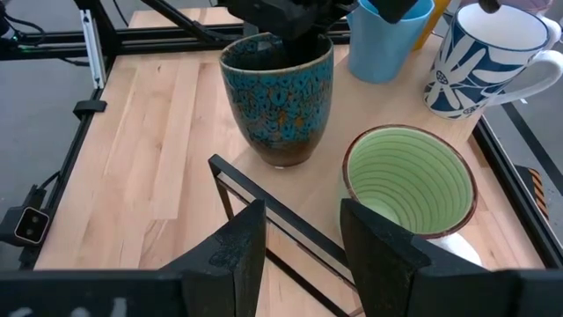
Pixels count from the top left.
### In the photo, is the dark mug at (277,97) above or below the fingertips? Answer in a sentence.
The dark mug at (277,97) appears above the fingertips in the photo.

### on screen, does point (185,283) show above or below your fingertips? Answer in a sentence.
In the camera image, point (185,283) is below the fingertips.

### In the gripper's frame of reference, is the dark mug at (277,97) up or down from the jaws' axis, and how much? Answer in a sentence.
You'd move 1.0 inches up.

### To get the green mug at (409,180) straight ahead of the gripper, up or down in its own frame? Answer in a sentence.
Move the gripper down.

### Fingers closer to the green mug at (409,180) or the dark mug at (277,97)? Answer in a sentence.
Closest is the dark mug.

